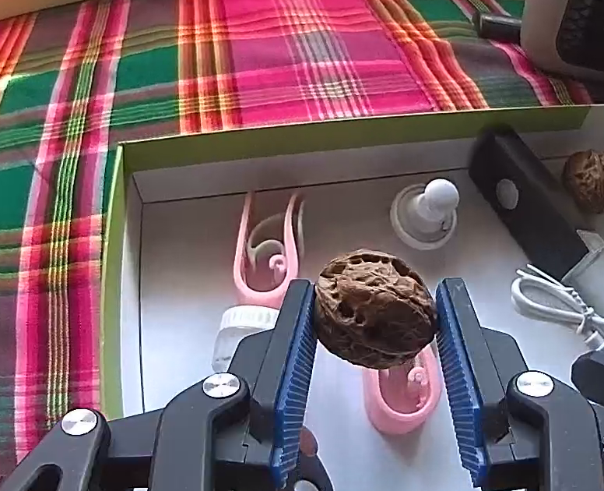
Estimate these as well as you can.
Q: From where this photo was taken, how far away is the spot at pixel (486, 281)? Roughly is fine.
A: 174 millimetres.
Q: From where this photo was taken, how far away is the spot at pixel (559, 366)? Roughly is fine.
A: 154 millimetres.
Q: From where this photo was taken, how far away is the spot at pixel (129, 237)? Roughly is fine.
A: 167 millimetres.
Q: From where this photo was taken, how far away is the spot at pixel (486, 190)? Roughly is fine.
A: 190 millimetres.
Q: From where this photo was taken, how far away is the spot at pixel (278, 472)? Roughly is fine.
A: 74 millimetres.
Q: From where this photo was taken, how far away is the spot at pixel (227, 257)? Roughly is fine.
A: 178 millimetres.
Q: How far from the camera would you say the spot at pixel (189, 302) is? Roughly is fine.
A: 168 millimetres.
